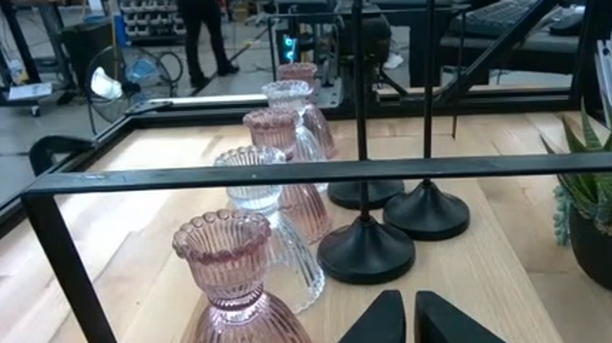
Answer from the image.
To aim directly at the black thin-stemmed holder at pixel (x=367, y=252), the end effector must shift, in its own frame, down.
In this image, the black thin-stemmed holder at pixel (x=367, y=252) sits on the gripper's left.
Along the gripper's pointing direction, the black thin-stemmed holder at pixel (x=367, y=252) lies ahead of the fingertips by 24.7 centimetres.
